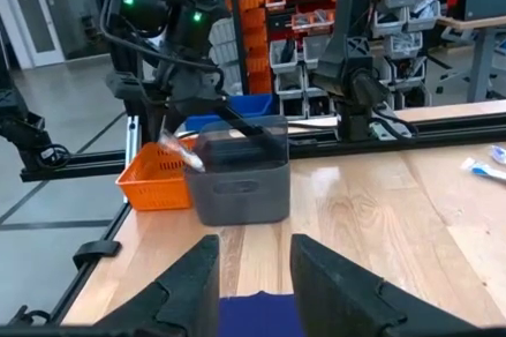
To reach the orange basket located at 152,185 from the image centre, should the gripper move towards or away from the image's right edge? away from
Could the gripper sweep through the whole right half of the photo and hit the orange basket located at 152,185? no
